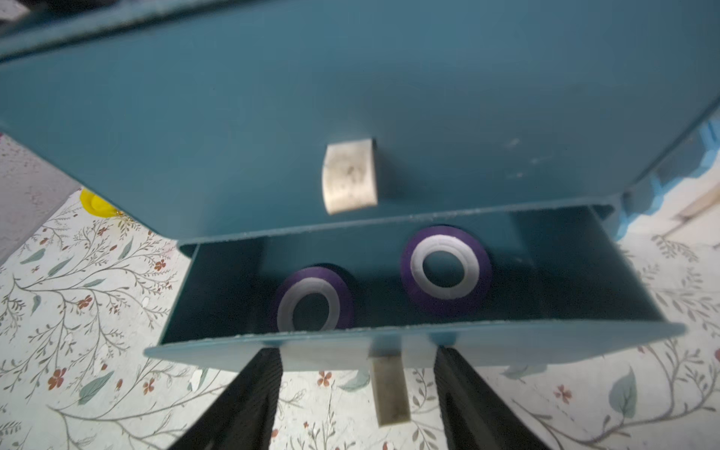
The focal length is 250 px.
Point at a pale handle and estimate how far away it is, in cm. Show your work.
Location: (389, 389)
Opposite edges: (373, 392), (406, 387)
Size in the image = √((406 - 373)² + (392 - 387)²) = 33 px
True size ≈ 1.4 cm
Distance from the camera = focal length × true size / size in the image = 250 × 1.4 / 33 = 10.6 cm
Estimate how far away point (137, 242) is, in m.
0.341
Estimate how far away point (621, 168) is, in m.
0.079
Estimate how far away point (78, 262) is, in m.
0.340
